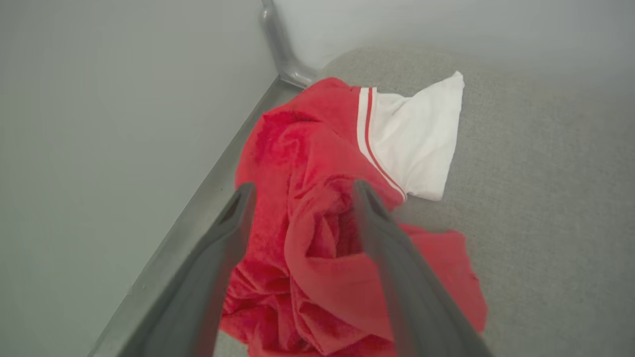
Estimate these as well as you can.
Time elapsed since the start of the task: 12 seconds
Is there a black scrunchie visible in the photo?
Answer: No, there is not.
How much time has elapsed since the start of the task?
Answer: 12 seconds
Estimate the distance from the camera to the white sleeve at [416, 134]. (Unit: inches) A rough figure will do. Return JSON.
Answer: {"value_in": 9}
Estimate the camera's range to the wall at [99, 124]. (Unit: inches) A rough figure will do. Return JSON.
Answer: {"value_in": 13}
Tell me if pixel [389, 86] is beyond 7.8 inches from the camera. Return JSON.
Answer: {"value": true}
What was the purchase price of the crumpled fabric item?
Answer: The photo cannot show that.
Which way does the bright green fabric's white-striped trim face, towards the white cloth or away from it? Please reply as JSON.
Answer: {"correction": "The fabric with the white-striped trim is red, not bright green.", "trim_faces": "towards the white cloth"}
